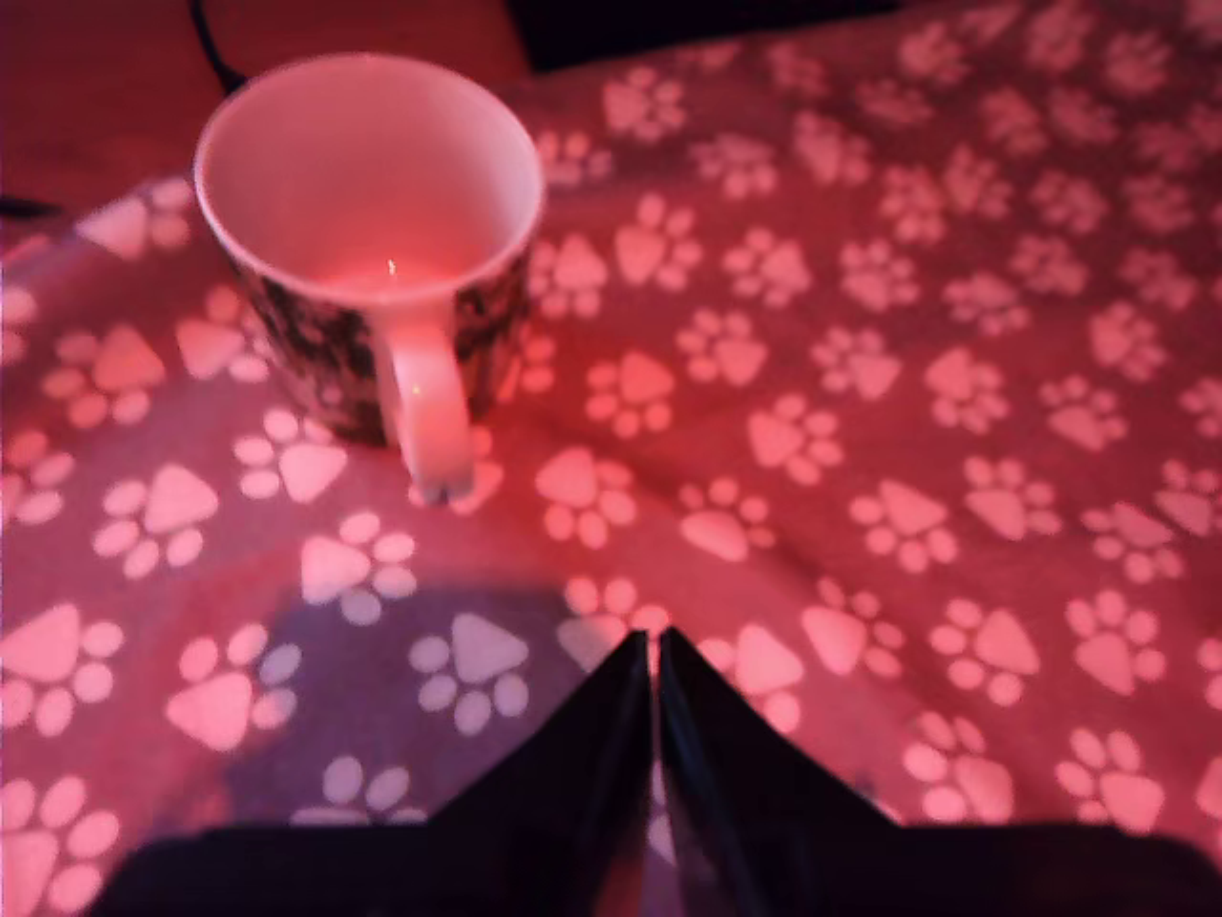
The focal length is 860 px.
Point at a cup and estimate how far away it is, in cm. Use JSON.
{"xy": [367, 213], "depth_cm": 26.3}
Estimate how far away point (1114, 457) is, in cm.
30.5
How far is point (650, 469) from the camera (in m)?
0.273
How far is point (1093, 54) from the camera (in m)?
0.405
